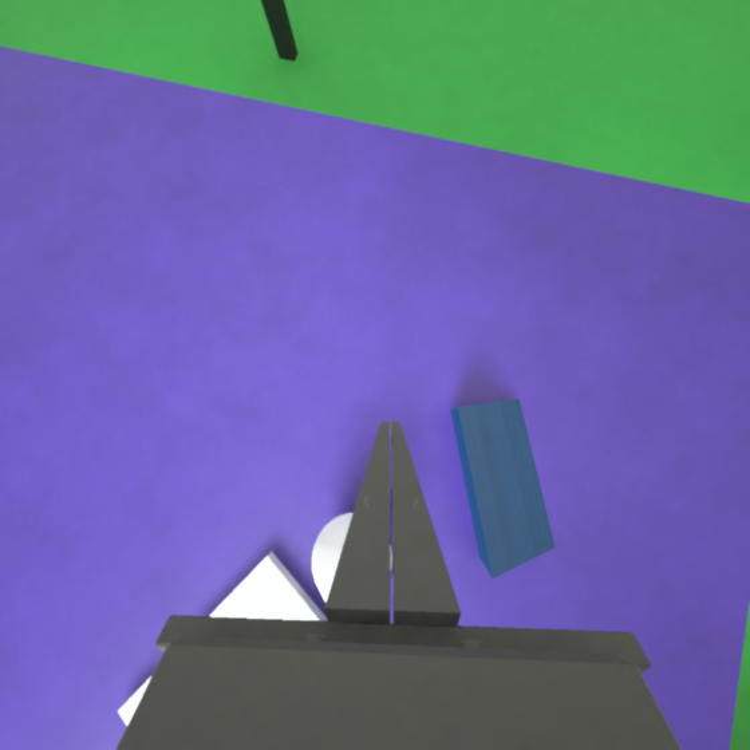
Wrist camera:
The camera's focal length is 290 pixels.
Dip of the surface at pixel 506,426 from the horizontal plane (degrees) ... 28
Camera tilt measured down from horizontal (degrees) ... 79
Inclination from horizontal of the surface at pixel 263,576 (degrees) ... 0
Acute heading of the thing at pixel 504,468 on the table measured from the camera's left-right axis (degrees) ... 81
